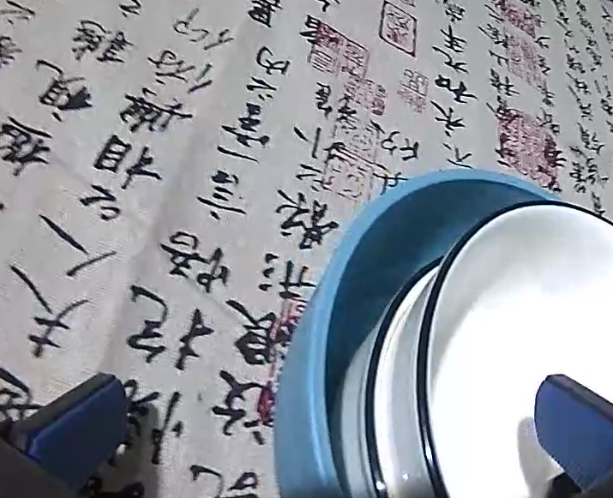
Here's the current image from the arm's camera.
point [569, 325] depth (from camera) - 18 centimetres
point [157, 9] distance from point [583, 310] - 21 centimetres
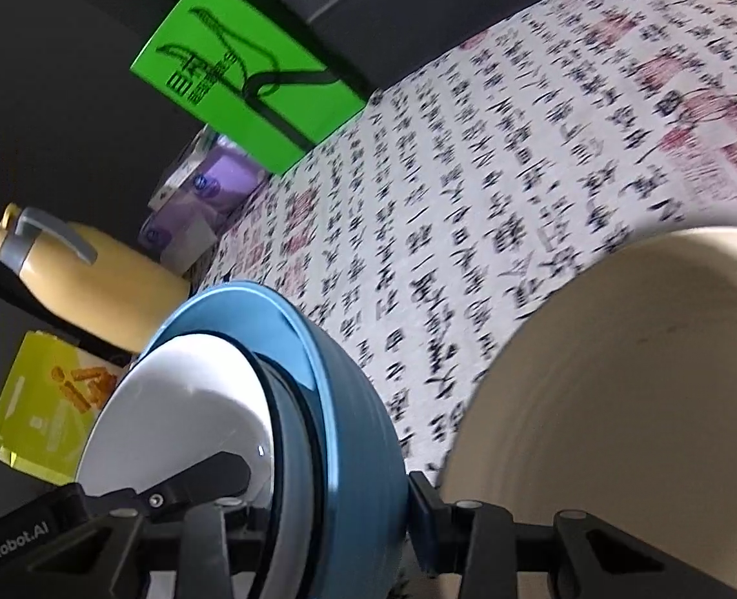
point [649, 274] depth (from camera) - 19 centimetres
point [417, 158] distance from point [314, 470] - 37 centimetres
